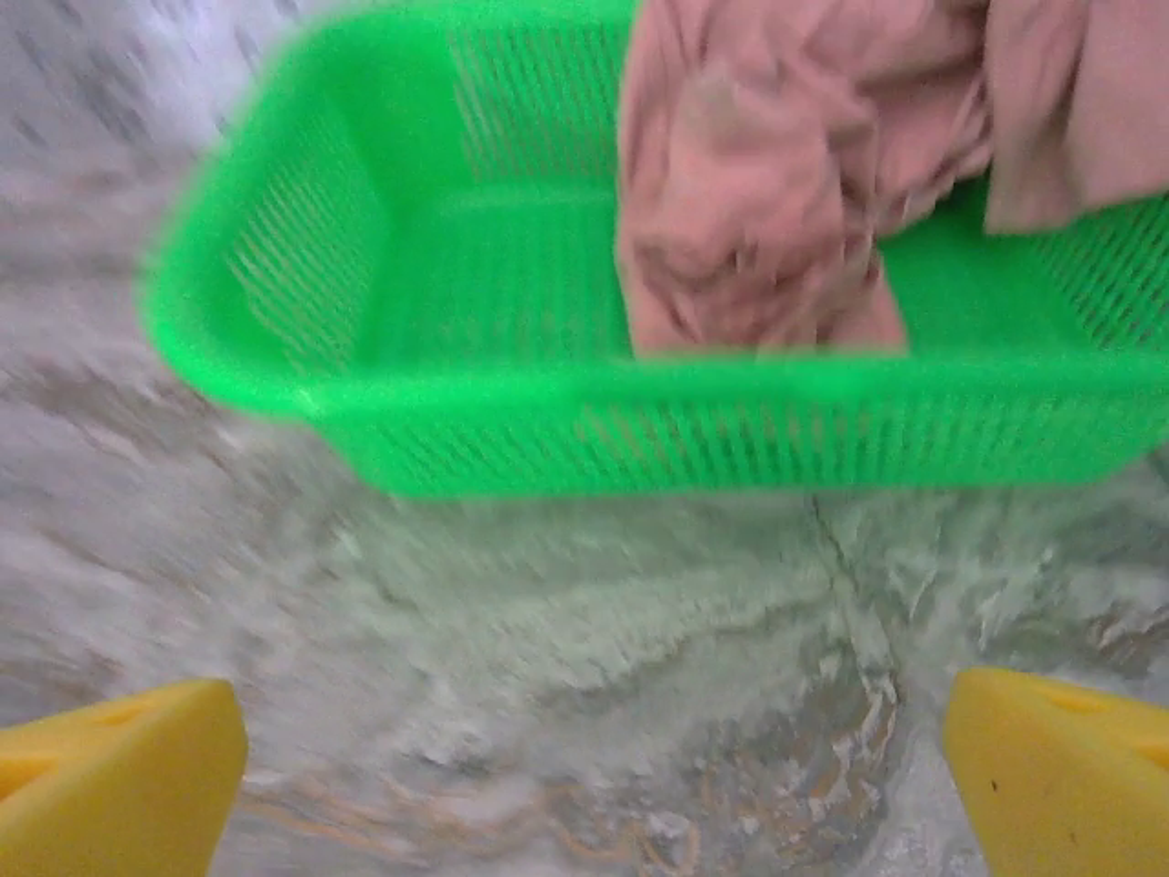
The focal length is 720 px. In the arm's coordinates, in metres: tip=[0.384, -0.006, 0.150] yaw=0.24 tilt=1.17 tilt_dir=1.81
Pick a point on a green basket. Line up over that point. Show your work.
Green basket: pixel (388, 274)
Going straight down, the gripper lands: below the picture
Error right in the picture ≈ -0.098 m
Error up in the picture ≈ 0.257 m
Picture right, in the arm's axes = (cos(yaw), sin(yaw)) = (cos(0.24), sin(0.24)) = (0.971, 0.238)
Picture up, in the arm's axes = (-sin(yaw), cos(yaw)) = (-0.238, 0.971)
Move = error right × picture right + error up × picture up = -0.098 × (0.971, 0.238) + 0.257 × (-0.238, 0.971) = (-0.156, 0.226) m
Goal = tip + move = (0.384, -0.006) + (-0.156, 0.226) = (0.228, 0.220) m
Distance to move = √((-0.156)² + 0.226²) = 0.275 m
Lined up already (within 0.02 m)? 0.275 ≥ 0.02, so no
